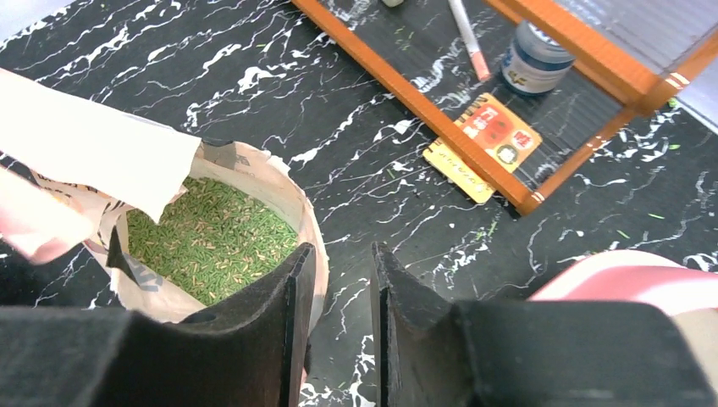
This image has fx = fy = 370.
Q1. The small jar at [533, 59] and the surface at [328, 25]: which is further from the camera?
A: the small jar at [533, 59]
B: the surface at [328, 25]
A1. B

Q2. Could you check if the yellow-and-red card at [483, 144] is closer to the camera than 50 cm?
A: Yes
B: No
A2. A

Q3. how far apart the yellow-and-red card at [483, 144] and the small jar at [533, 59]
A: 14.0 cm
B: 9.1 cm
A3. B

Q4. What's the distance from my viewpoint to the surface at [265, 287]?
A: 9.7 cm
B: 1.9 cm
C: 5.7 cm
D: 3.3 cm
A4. A

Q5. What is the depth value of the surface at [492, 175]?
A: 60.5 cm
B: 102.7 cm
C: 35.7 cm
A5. C

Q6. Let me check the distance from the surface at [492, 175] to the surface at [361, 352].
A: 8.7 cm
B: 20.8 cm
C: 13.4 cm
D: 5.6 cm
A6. B

